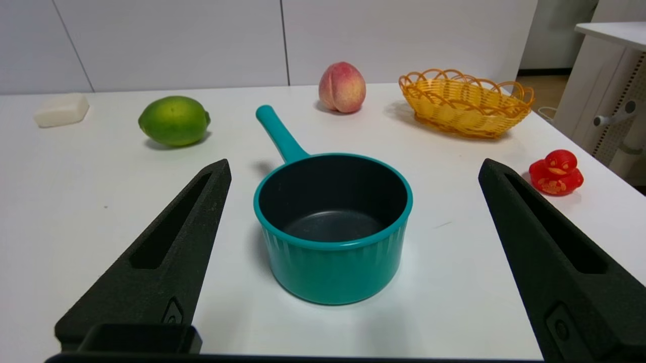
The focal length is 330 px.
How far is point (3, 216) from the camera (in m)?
0.335
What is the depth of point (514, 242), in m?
0.095
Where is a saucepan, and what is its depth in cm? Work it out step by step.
Location: (332, 227)
Edges: (280, 283), (344, 154)
Apparent span = √((344 - 280)² + (283 - 154)²) = 144 px
Physical span ≈ 11.6 cm
Distance = focal length · physical span / apparent span = 330 · 11.6 / 144 = 26.6 cm
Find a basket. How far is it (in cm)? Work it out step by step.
Location: (464, 104)
Edges: (401, 91), (525, 116)
Apparent span = √((525 - 401)² + (116 - 91)²) = 126 px
Physical span ≈ 15.4 cm
Distance = focal length · physical span / apparent span = 330 · 15.4 / 126 = 40.3 cm
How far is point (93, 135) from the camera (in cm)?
48.3
